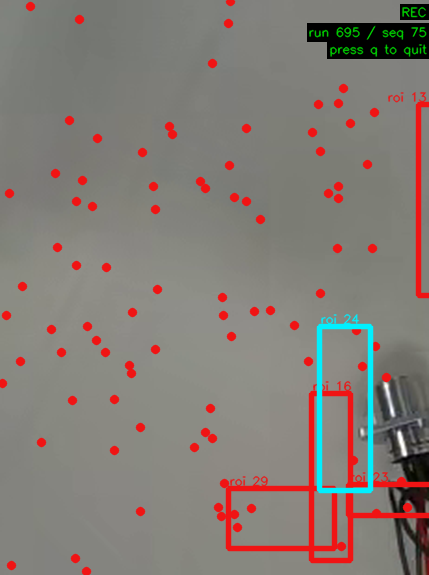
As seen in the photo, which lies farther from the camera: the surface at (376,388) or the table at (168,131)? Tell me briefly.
Probably the table at (168,131).

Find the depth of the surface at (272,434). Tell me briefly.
Roughly 317 mm from the viewpoint.

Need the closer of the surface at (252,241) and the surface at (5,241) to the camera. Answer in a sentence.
The surface at (252,241) is nearer the lens.

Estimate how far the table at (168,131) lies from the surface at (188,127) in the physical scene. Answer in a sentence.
The distance is about 11 mm.

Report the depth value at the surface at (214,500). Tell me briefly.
Roughly 328 mm.

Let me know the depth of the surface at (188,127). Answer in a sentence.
I'd say 343 mm.

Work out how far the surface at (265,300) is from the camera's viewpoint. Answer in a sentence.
The depth is 323 mm.

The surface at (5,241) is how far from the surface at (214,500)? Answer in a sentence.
I'd say 173 mm.

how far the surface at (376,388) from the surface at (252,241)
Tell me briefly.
approx 85 mm

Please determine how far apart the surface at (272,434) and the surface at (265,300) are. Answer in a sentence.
It comes to 59 mm.

